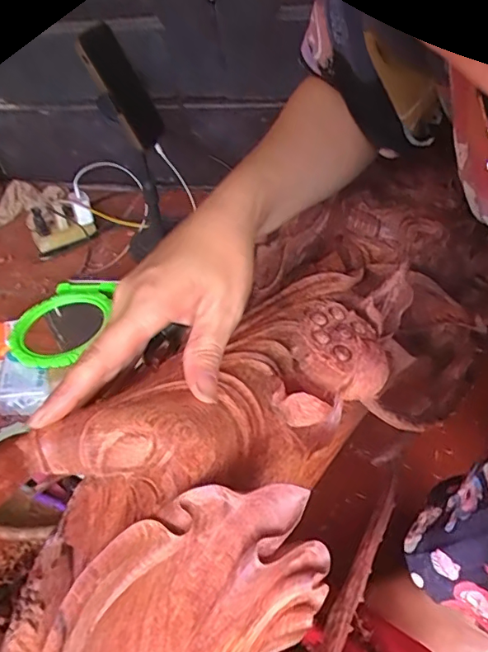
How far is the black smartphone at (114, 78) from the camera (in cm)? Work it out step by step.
Edges: (86, 29), (154, 146)
Real size across the view ≈ 17.8 cm
Apparent size = √((154 − 86)² + (146 − 29)²) = 135 px
Focal length ≈ 520 px
Depth = focal length × real size ÷ apparent size = 520 × 17.8 ÷ 135 = 68.6 cm
